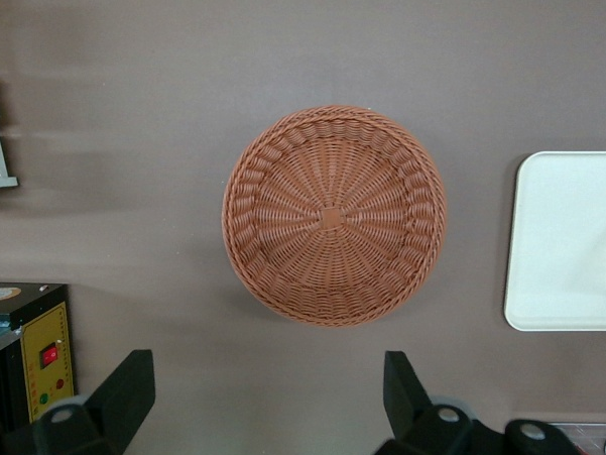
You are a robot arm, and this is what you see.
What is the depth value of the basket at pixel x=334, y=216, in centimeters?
54.8 cm
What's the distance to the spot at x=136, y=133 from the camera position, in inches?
21.5 in
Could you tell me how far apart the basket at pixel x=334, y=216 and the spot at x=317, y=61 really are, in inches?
8.3 in
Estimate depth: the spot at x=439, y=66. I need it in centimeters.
52.8 cm
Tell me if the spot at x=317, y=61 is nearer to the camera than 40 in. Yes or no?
yes
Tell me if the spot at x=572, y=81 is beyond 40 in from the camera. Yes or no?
no
